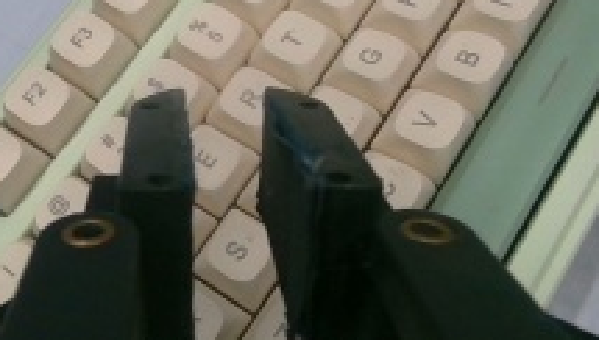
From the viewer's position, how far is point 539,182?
0.138m

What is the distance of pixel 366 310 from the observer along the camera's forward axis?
87 millimetres

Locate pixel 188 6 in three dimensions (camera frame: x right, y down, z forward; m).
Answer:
(-0.030, -0.044, 0.162)

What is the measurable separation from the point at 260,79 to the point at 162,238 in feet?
0.249

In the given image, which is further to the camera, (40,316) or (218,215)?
(218,215)

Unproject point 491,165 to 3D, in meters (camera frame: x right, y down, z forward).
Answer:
(0.040, -0.001, 0.138)

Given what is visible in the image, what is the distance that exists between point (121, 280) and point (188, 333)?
0.020 m

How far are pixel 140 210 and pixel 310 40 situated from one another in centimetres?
8.6

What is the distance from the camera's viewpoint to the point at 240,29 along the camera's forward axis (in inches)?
5.96

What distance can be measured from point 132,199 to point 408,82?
93 mm

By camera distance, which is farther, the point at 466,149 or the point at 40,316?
the point at 466,149

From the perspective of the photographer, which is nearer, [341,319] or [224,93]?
[341,319]

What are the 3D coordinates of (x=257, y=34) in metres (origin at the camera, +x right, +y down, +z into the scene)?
(-0.011, -0.035, 0.157)

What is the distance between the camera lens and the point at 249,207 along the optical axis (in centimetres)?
13.7

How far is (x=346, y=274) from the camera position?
0.283 ft

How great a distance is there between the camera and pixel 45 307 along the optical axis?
0.200 feet

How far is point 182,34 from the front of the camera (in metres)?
0.150

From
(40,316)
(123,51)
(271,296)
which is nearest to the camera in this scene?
(40,316)

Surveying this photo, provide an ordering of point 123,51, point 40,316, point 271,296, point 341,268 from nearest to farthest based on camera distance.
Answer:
1. point 40,316
2. point 341,268
3. point 271,296
4. point 123,51

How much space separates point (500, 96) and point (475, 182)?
0.025 metres

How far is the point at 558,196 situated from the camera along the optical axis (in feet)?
0.464

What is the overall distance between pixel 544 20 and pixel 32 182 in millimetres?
132

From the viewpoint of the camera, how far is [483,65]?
146mm
